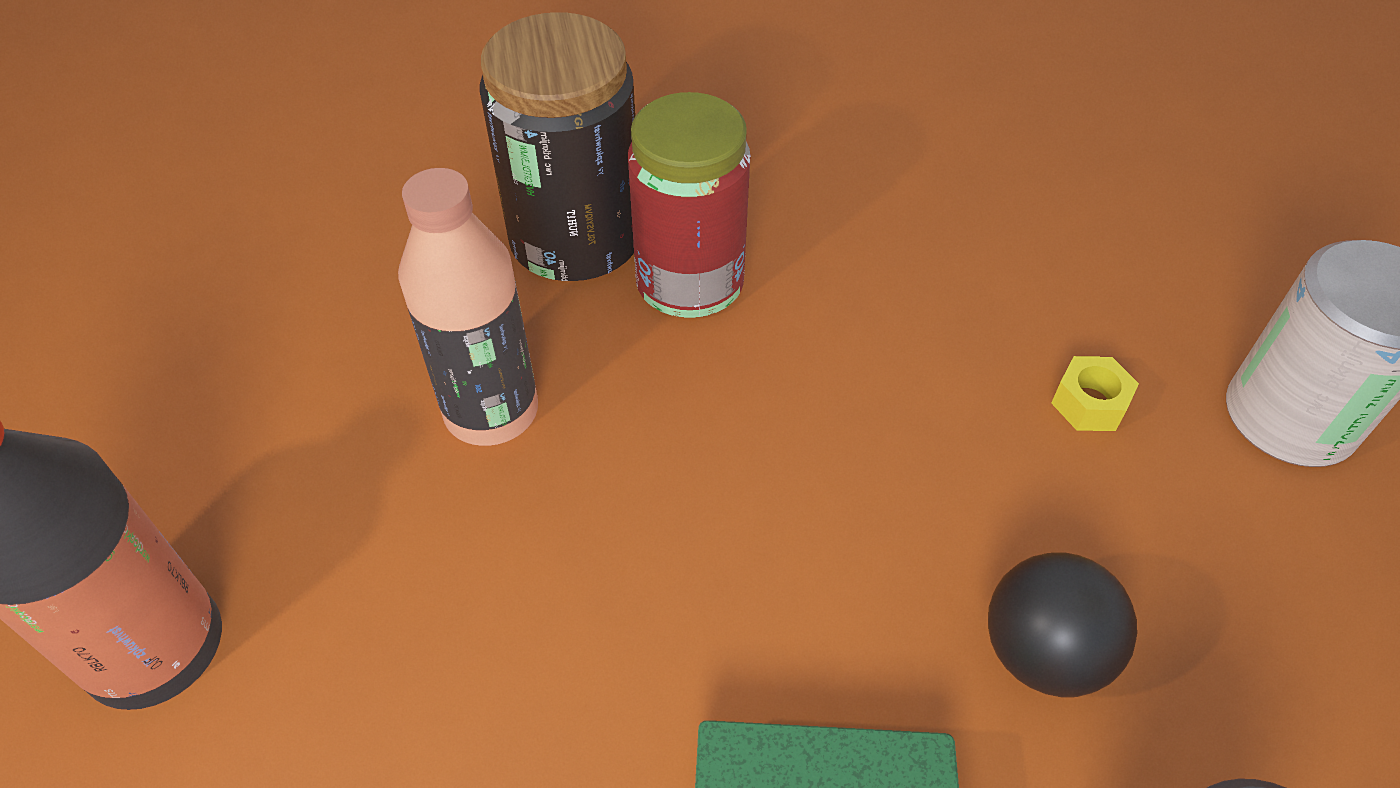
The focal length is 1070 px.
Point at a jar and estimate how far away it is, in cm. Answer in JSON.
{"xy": [561, 142], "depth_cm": 58.9}
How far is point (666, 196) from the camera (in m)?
0.582
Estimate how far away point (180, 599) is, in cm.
49.3
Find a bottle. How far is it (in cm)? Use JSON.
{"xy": [465, 312], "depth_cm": 51.9}
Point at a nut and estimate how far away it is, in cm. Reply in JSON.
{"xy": [1099, 380], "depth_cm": 62.5}
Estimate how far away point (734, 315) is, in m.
0.667
